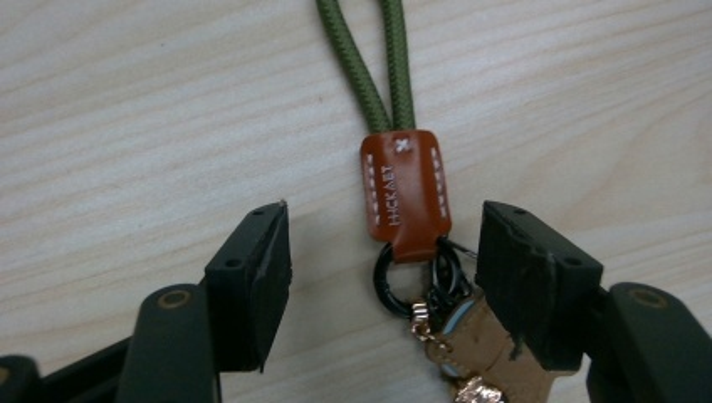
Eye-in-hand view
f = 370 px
I need the depth offset of the surface at [94, 59] relative to the surface at [590, 276], please. Answer: around 0.05 m
The surface at [264, 262] closer than the surface at [645, 115]? (yes/no) Answer: yes
How much distance separates the camera from the surface at [514, 239]? Answer: around 0.08 m
Say the depth of the surface at [229, 160]. Answer: around 0.12 m
the depth at the surface at [504, 44]? Answer: around 0.13 m
Estimate the real-world distance between the surface at [514, 239] and the surface at [504, 44]. Answer: around 0.08 m
